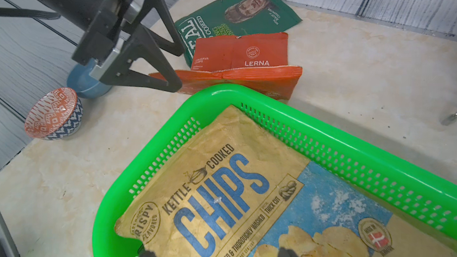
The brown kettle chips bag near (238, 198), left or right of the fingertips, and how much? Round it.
Maybe 2 cm to the right.

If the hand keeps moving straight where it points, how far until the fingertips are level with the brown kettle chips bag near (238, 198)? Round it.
The brown kettle chips bag near (238, 198): 12 cm.

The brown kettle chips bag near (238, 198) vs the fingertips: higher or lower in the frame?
In the frame, the brown kettle chips bag near (238, 198) appears higher than the fingertips.

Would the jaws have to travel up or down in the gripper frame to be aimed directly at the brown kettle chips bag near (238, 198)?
Go down.

